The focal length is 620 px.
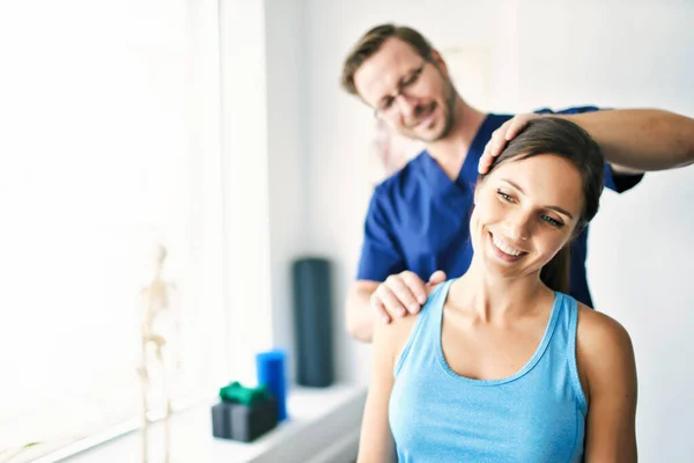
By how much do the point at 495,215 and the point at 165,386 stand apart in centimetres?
88

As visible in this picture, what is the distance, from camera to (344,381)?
93.7 inches

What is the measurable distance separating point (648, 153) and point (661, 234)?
1.93 ft

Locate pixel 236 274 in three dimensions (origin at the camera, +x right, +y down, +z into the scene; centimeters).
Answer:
(-39, 15, 219)

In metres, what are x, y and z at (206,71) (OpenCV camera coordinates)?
(-0.48, -0.55, 2.14)

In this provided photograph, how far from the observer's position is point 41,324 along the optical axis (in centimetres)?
164

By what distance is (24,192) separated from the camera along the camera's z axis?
1.59m

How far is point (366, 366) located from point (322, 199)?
65 centimetres

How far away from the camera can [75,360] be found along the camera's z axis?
5.69 feet

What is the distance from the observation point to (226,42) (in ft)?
7.00

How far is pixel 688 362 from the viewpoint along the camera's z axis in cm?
172

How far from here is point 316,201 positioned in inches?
93.3

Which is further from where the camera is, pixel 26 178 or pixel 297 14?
pixel 297 14

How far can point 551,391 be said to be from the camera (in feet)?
3.35

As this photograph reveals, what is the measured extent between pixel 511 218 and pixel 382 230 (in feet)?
2.30

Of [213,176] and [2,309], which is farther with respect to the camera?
[213,176]

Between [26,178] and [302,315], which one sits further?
[302,315]

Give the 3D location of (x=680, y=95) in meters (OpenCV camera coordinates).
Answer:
(0.90, -0.37, 1.68)

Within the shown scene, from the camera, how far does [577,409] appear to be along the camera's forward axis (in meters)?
1.02

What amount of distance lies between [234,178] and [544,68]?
3.50ft

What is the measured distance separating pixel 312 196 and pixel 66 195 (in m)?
0.93
